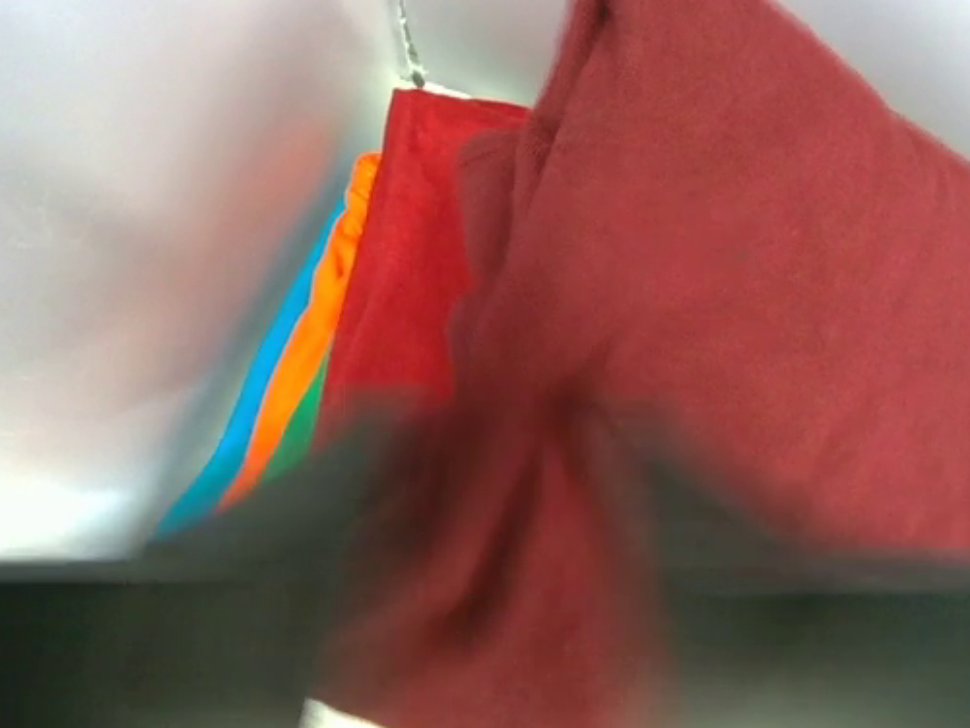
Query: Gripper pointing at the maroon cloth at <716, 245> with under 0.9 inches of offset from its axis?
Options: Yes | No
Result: No
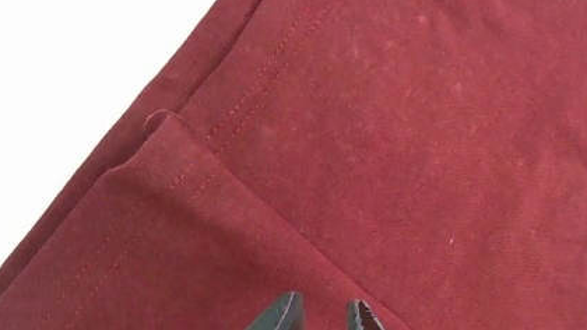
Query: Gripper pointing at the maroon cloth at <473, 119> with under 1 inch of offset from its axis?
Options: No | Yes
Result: No
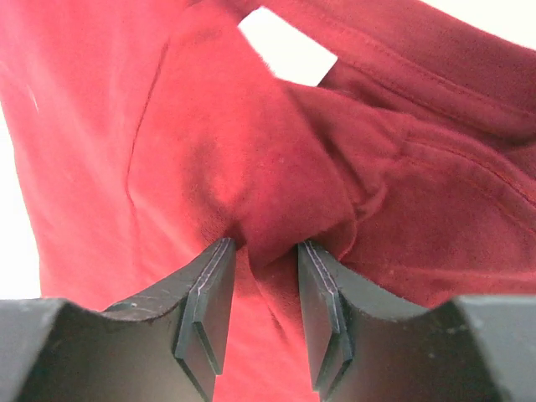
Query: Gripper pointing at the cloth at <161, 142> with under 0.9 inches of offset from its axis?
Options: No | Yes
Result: No
